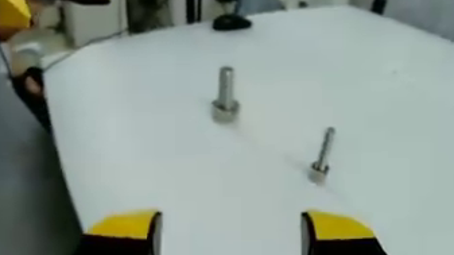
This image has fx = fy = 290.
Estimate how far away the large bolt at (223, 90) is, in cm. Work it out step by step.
True size ~ 6.9 cm
Edges: (221, 68), (227, 122)
Size in pixels = sqrt((227 - 221)**2 + (122 - 68)**2) = 54 px
Depth = focal length * true size / size in pixels = 290 * 6.9 / 54 = 37.1 cm
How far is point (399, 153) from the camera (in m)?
0.297
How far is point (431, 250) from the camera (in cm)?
17.3
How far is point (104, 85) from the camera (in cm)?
43.8
